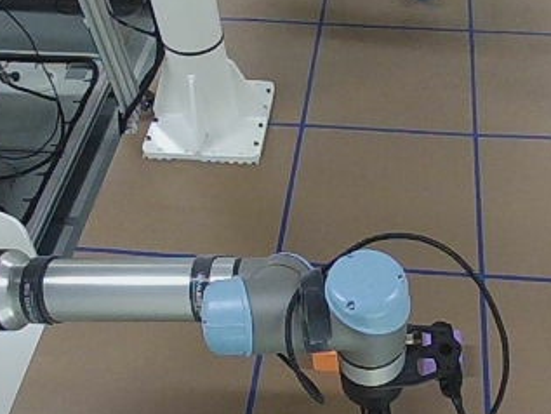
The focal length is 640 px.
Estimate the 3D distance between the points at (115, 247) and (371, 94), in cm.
69.3
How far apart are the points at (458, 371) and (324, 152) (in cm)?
84.9
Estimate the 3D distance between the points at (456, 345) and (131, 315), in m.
0.366
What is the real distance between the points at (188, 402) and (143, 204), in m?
0.477
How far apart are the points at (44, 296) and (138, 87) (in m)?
0.837
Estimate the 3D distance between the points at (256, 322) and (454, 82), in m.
1.161
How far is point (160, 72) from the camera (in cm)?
136.3
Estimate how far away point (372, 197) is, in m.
1.350
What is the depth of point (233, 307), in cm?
59.0
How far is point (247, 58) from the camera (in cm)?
163.0
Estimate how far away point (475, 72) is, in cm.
159.3
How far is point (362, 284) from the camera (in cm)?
57.2
